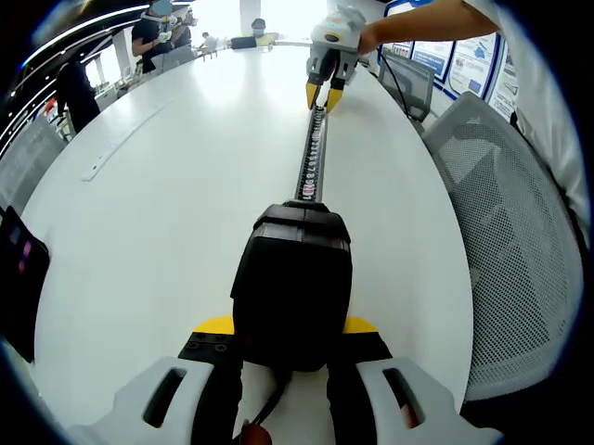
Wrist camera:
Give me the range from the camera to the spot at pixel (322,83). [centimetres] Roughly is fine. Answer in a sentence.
From where the picture was taken, the spot at pixel (322,83) is about 27 centimeters away.

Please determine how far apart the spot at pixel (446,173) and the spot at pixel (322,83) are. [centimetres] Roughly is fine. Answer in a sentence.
The straight-line distance between the spot at pixel (446,173) and the spot at pixel (322,83) is 27 centimeters.

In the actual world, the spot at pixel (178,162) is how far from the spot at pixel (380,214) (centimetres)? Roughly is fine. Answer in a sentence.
The real-world distance between the spot at pixel (178,162) and the spot at pixel (380,214) is approximately 26 centimeters.

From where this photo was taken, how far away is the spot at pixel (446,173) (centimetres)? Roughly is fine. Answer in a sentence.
From the viewpoint of this photo, the spot at pixel (446,173) is 26 centimeters away.

